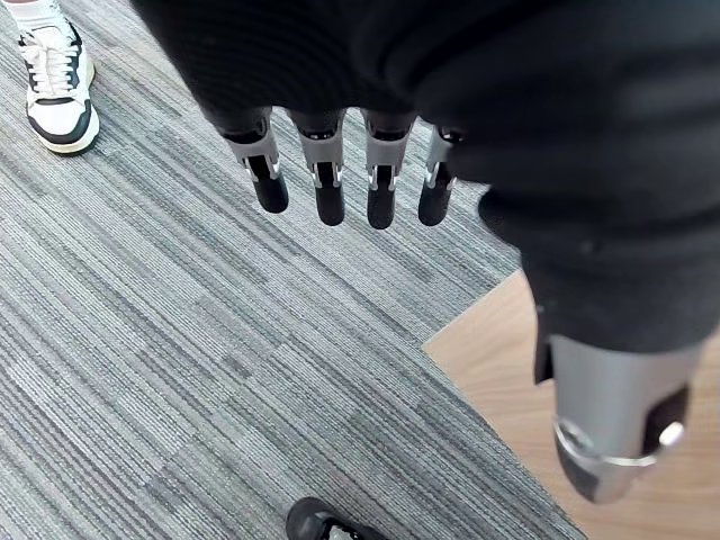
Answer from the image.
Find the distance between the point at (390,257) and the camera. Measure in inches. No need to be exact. Around 25 inches.
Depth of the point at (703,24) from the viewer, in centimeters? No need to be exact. Maybe 3 centimeters.
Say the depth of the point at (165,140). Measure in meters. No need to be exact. The depth is 0.65 meters.
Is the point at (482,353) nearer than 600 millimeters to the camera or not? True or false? true
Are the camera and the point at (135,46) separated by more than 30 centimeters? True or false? true
